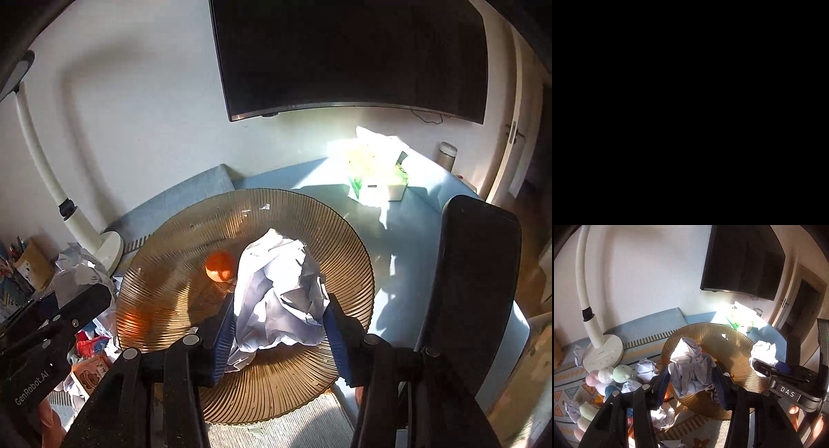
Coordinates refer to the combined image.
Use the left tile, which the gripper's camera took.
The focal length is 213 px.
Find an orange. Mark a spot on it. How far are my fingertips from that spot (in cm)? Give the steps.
Where the fingertips would meet: pixel (280, 302), depth ~ 12.9 cm
Orange: pixel (219, 266), depth ~ 25.6 cm
Forward = object depth - fingertip depth = 25.6 - 12.9 = 12.7 cm
Right of the fingertips ~ -7.4 cm
Down from the fingertips ~ -0.9 cm
Total distance = sqrt(forward**2 + right**2 + down**2) = sqrt(12.7**2 + (-7.4)**2 + (-0.9)**2) = 14.7 cm
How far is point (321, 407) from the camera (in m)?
0.163
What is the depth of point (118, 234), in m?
0.367
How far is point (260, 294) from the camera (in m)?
0.102
